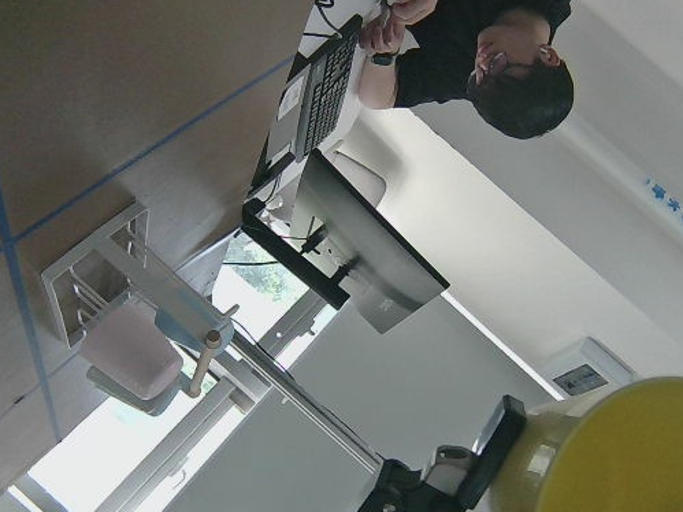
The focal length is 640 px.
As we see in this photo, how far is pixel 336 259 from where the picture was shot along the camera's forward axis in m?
1.29

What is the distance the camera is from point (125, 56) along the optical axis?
1.650 ft

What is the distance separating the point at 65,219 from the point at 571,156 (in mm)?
2205

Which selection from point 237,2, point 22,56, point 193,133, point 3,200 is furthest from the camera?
point 193,133

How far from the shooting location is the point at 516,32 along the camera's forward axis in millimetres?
1406

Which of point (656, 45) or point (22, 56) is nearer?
point (22, 56)

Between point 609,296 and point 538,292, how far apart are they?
1.010ft

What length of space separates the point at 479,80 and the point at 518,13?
18.2 centimetres

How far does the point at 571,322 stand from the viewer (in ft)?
8.42

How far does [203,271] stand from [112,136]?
2.060ft

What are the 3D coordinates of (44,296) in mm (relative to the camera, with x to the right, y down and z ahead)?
(-319, 44, 693)

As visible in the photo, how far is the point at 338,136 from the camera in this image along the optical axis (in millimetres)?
1741

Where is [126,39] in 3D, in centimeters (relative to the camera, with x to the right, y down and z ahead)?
(-16.1, -16.3, 48.7)

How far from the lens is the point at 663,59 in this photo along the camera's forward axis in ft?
7.86

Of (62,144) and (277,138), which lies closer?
(62,144)

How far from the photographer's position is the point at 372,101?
5.236 ft

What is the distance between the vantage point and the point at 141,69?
0.53m

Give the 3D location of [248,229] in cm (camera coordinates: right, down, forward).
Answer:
(-18.1, -5.2, 125.1)

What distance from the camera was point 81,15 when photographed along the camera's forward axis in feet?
1.41

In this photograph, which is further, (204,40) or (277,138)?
(277,138)

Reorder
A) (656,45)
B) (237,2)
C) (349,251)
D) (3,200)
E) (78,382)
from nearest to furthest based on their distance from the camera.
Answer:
(3,200) → (237,2) → (78,382) → (349,251) → (656,45)

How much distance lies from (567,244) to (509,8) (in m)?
1.11

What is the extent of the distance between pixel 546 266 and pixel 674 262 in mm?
475
